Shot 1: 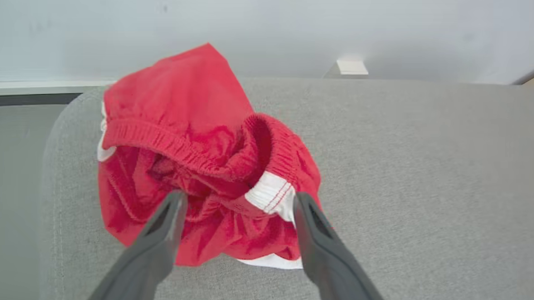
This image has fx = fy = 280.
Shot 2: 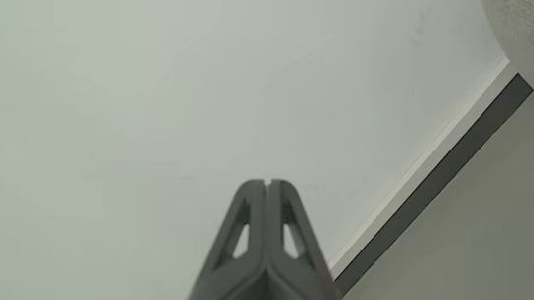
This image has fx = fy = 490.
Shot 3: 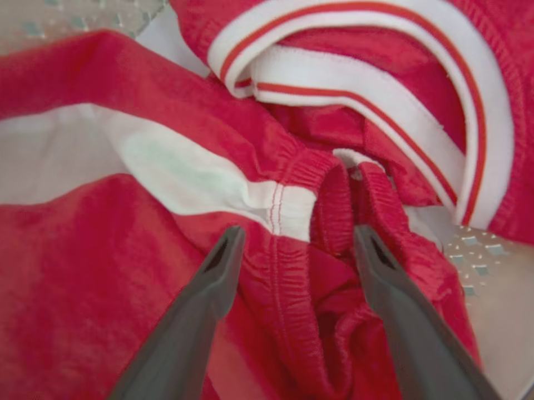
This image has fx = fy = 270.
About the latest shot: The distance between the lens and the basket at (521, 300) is 10.2 cm.
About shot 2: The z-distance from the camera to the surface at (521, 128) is 70.6 cm.
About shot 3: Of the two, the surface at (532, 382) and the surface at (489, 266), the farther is the surface at (489, 266).
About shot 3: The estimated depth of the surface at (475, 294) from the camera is 12.0 cm.
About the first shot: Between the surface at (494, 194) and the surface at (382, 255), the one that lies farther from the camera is the surface at (494, 194).
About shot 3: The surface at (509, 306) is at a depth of 10.5 cm.
